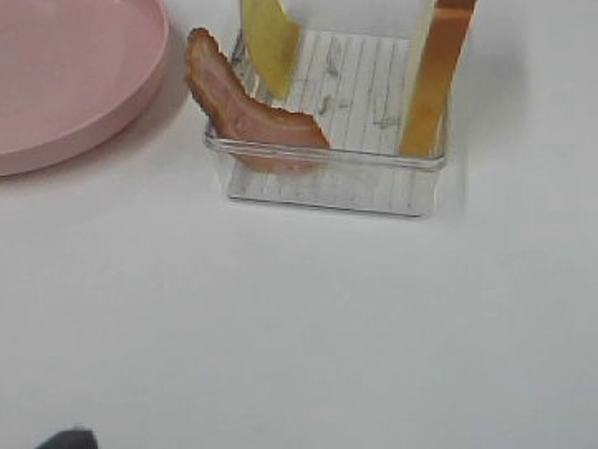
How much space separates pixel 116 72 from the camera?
1.828 feet

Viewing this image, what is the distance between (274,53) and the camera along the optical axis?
1.798ft

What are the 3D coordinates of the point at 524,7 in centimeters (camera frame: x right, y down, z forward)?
(16.7, -16.1, 61.3)

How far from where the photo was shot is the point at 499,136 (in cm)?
52.0

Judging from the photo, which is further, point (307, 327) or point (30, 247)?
point (30, 247)

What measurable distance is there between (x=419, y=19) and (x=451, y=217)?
0.422 ft

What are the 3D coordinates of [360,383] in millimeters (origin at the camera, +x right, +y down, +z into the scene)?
(30, 78, 401)

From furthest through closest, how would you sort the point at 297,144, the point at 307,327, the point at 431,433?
1. the point at 297,144
2. the point at 307,327
3. the point at 431,433

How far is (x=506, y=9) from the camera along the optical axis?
2.008 feet

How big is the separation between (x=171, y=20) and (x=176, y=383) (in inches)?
11.89

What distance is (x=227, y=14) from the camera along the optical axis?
0.613 m

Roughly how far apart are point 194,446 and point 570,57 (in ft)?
1.230

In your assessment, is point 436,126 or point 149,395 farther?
point 436,126

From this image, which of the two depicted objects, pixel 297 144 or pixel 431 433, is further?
pixel 297 144

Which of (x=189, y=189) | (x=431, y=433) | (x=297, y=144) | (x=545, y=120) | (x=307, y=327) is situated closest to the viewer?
(x=431, y=433)

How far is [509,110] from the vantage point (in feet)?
1.761

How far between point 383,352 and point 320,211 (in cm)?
10.3

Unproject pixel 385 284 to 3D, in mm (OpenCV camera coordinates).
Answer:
(46, 32, 443)

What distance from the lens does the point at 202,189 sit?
1.619 feet

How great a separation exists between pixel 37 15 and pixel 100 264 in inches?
9.09

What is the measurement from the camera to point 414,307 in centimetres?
43.1

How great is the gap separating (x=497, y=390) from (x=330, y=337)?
0.088 meters

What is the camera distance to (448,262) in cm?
45.1
